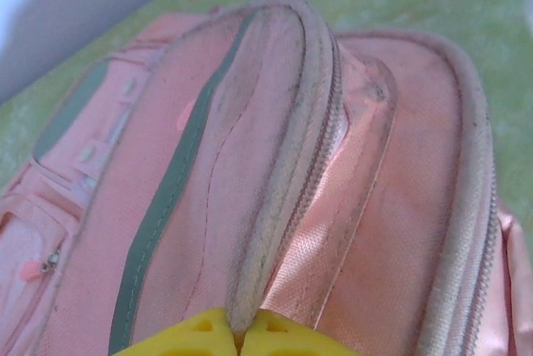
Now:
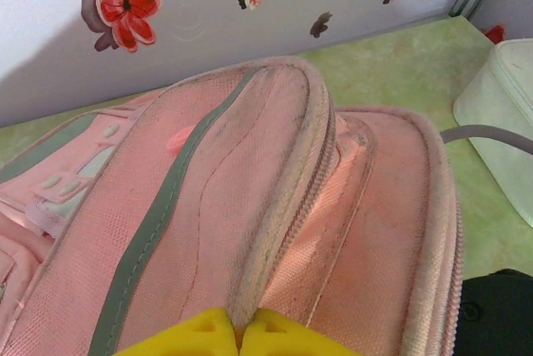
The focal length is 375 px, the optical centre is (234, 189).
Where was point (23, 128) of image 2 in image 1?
[19, 98]
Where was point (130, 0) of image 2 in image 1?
out of view
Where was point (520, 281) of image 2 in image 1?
moved
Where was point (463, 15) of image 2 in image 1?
out of view
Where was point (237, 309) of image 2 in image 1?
moved
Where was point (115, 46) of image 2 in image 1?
out of view
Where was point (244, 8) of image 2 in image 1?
out of view
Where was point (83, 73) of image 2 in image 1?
[51, 21]
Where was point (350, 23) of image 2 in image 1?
out of view
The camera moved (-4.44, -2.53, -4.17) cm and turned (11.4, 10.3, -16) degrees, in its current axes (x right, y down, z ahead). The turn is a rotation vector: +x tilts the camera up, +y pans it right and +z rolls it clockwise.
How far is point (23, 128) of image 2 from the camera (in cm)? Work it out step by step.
Same point in image 1: (19, 98)
Lens distortion: small
With the camera's turn undone = (19, 98) rotated by (-11.4, -10.3, 16) degrees = (-41, 98)
Disparity in x = -41 − 23 = -64 px
Pixels from centre = -41 − 234 = -275 px
Depth = (focal length × move right − pixels from centre × move ahead) ÷ disparity = (375 × (-4.44) − (-275) × (-4.17)) ÷ (-64) = (-1665 − 1146.75) ÷ (-64) = -2811.75 ÷ (-64) = 43.9 cm
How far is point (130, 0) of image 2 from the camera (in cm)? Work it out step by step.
Same point in image 1: out of view, so can't triangulate
Depth by eye ≈ 40.2 cm
